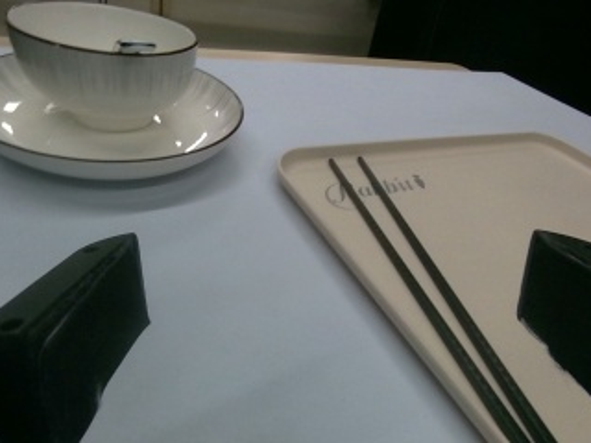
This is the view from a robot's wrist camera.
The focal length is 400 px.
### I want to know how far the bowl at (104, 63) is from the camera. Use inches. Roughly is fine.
9 inches

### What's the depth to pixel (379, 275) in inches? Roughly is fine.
9 inches

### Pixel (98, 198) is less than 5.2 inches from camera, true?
No

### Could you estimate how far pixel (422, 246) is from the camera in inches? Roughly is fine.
10 inches

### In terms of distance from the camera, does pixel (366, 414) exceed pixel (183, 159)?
No

